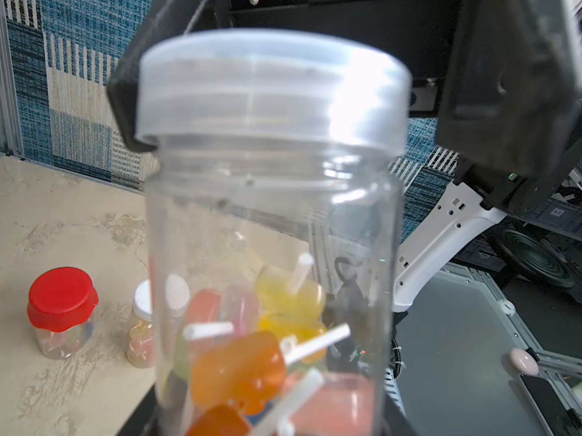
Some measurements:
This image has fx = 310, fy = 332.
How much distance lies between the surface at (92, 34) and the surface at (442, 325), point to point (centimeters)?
approx. 90.3 centimeters
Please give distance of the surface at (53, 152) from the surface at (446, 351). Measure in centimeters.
approx. 93.4 centimeters
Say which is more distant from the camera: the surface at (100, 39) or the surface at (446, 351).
the surface at (446, 351)
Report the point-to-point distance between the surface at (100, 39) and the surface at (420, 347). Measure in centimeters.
approx. 82.8 centimeters
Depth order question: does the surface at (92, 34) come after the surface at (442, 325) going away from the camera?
no
